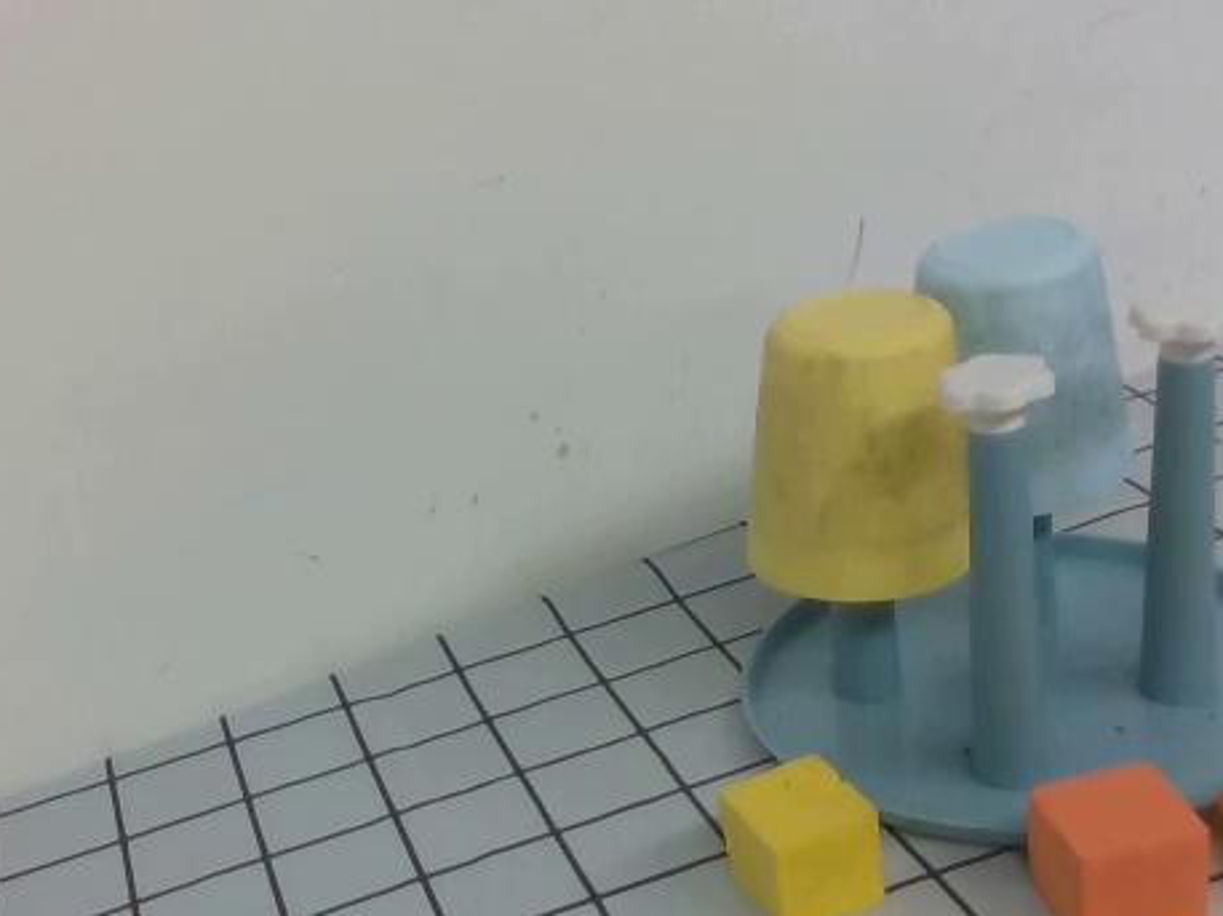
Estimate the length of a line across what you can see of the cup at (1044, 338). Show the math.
Physical span ≈ 9.8 cm
Edges: (985, 225), (1118, 479)
Span in the image = √((1118 - 985)² + (479 - 225)²) = 287 px
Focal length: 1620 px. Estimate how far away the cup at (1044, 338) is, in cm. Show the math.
Depth = focal length · physical span / span in the image = 1620 · 9.8 / 287 = 55.3 cm
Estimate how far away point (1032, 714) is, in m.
0.511
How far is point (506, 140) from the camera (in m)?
0.599
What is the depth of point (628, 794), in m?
0.562
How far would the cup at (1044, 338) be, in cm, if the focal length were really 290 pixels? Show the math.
Depth = focal length · physical span / span in the image = 290 · 9.8 / 287 = 9.9 cm
